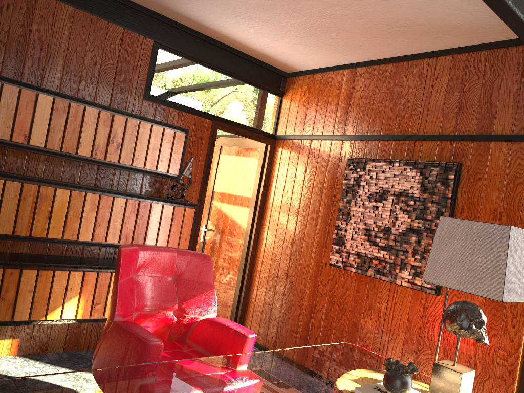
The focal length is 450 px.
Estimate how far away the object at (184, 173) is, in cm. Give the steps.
Edge pixels: (191, 156), (183, 201)
Actual span ≈ 35.2 cm
Apparent span = √((191 − 183)² + (201 − 156)²) = 46 px
Depth = focal length × actual span ÷ apparent span = 450 × 35.2 ÷ 46 = 344.3 cm
